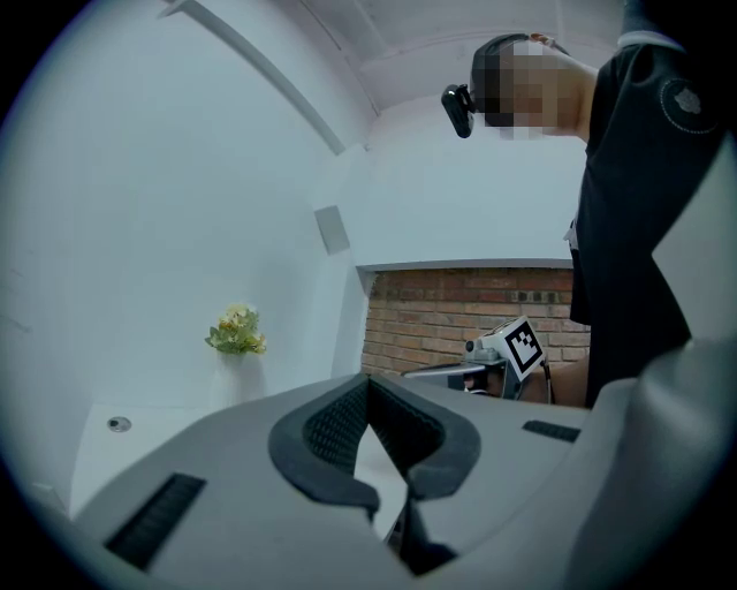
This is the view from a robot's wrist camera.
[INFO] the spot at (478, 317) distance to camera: 25.9 inches
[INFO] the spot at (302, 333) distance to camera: 29.1 inches
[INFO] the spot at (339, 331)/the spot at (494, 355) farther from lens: The spot at (339, 331)
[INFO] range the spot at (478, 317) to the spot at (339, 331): 23.6 inches
